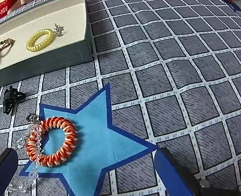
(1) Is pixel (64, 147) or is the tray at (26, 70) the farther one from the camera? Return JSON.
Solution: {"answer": "tray at (26, 70)"}
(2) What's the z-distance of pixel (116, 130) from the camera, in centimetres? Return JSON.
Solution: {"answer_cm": 15.2}
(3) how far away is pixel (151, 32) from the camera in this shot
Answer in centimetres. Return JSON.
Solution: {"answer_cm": 22.6}
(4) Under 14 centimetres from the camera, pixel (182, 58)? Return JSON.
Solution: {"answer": false}
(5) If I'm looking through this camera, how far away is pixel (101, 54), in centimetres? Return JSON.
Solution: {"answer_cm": 21.2}
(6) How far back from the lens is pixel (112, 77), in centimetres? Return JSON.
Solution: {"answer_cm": 18.7}
